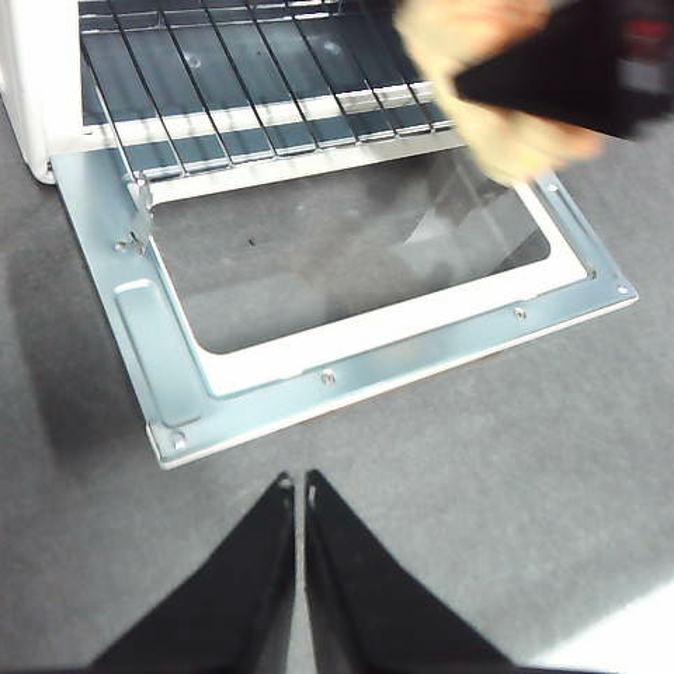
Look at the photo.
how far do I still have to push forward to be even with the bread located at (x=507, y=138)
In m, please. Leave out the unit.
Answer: 0.168
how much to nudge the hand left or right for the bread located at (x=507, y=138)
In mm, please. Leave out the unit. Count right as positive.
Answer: +87
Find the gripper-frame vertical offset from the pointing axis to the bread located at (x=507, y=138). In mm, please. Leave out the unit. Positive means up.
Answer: +56
